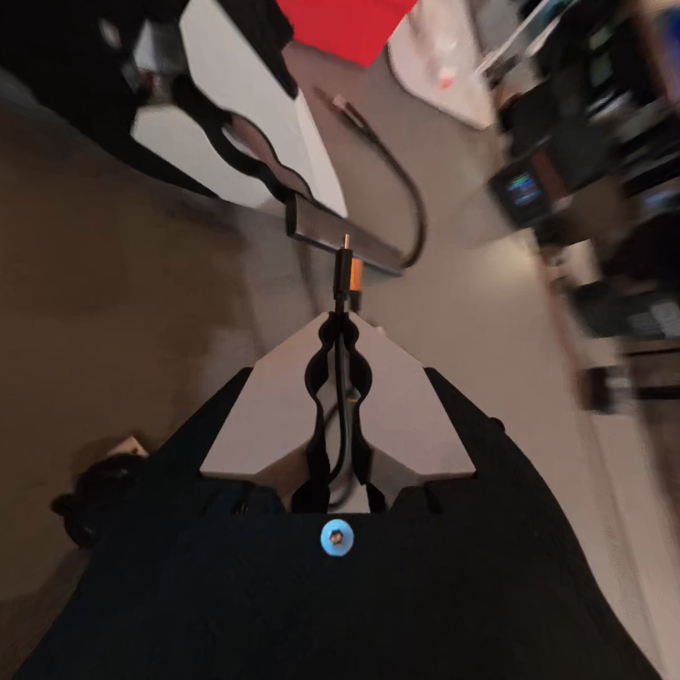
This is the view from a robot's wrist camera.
As far as I can tell, the orange plug located at <356, 274> is 5.9 inches from the camera.
Along the camera's viewing axis, the surface at <467, 302> is 11.3 inches out.
The segment joining the orange plug located at <356, 274> and the lit screen located at <522, 191> has a length of 11.8 inches.
As far as I can tell, the lit screen located at <522, 191> is 12.9 inches from the camera.
The camera is separated from the pale table located at <460, 331> by 10.9 inches.
